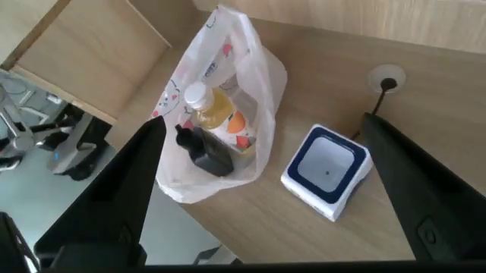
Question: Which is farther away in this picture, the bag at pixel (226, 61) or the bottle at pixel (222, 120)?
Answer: The bag, I'd say.

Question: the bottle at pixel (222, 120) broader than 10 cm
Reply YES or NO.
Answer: NO

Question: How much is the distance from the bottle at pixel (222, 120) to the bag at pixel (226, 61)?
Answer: Estimated: 17.8 cm.

